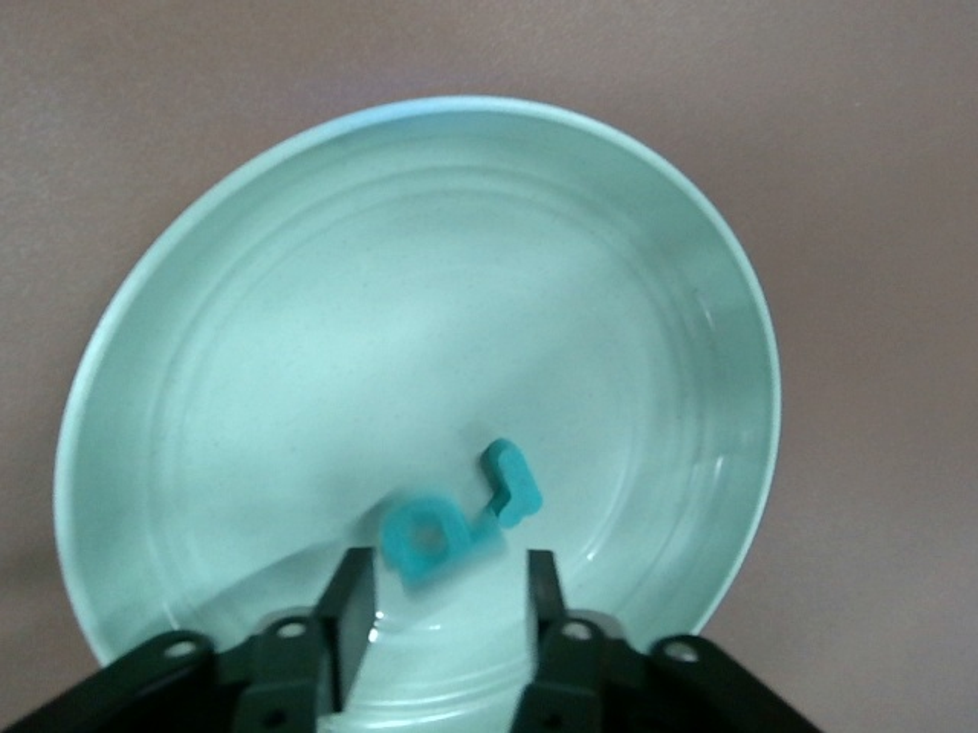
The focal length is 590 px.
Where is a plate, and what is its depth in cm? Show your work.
Position in the image: (384, 306)
Opposite edges: (64, 415), (780, 415)
Size in pixels = 780 - 64 = 716 px
Real size ≈ 19.4 cm
Distance from the camera = focal length · real size / size in pixels = 590 · 19.4 / 716 = 16.0 cm
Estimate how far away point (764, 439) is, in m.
0.193
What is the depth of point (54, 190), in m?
0.135
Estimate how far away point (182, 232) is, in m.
0.122
